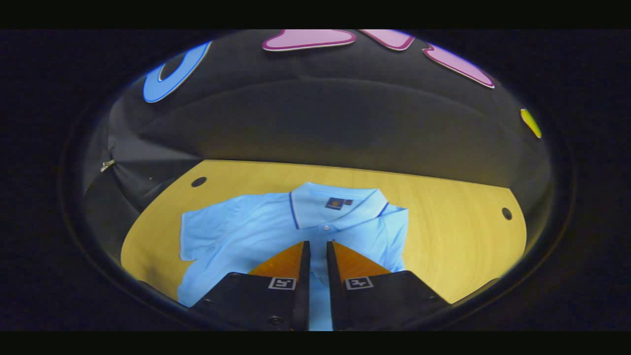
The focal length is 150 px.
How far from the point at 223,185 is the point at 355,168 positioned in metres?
0.356

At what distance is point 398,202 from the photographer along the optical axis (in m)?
0.277

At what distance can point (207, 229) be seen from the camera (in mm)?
233

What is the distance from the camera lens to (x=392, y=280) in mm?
61

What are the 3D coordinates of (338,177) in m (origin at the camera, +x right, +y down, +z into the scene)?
(0.053, -0.031, 0.350)

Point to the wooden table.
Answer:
(453, 237)

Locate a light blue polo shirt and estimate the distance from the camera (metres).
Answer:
[246,232], 0.234 metres

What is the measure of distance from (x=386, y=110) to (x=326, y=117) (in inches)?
4.54

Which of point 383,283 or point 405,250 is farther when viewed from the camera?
point 405,250

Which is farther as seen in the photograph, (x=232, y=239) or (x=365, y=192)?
(x=365, y=192)

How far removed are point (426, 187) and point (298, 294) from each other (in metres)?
0.391

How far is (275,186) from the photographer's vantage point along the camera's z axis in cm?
33.8

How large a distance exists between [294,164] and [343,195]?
0.180 metres

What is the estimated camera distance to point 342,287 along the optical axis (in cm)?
6.5

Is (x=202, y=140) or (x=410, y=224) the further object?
(x=202, y=140)

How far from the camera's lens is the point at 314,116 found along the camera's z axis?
0.252 metres

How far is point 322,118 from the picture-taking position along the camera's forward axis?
254mm

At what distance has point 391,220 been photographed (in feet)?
0.771

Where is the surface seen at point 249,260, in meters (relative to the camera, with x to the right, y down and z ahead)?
(-0.108, 0.129, 0.195)
